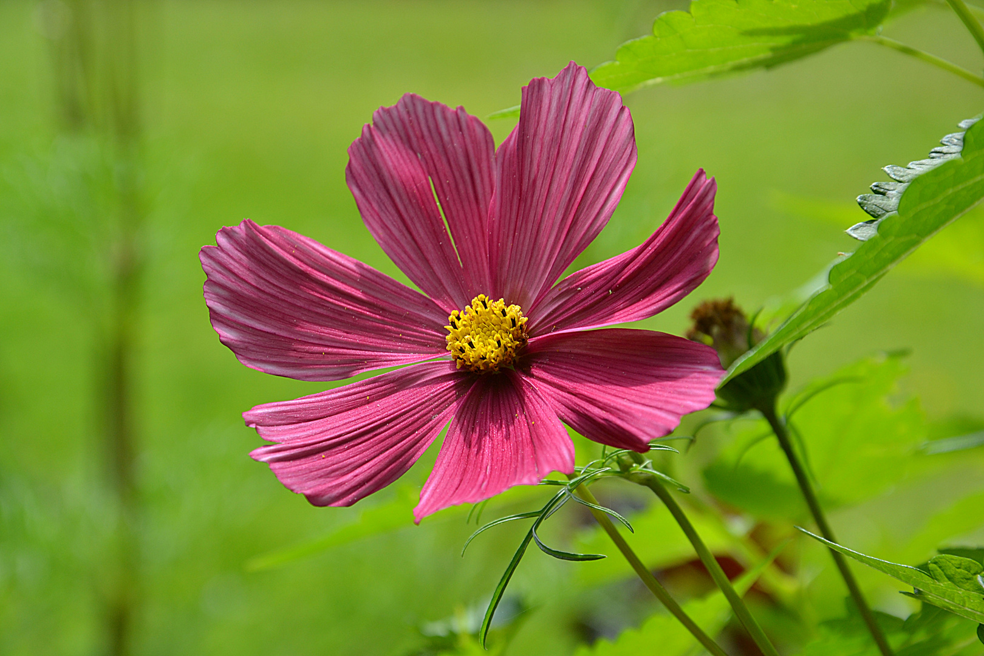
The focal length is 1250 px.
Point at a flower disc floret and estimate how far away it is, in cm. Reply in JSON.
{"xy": [486, 334], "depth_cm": 18.5}
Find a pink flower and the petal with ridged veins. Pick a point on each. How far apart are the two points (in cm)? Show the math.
Pink flower: pixel (468, 306), depth ≈ 19.8 cm
Petal with ridged veins: pixel (556, 180), depth ≈ 18.4 cm
Offset in the image plane ≈ 2.3 cm
Depth offset = 19.8 - 18.4 = 1.4 cm
Straight-line distance = sqrt(offset in the image plane^2 + depth offset^2) = sqrt(2.3^2 + 1.4^2) = 2.7 cm
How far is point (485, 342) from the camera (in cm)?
18.5
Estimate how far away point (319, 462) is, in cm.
17.3
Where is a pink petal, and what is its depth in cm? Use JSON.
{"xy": [312, 307], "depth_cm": 19.0}
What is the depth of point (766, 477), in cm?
24.1
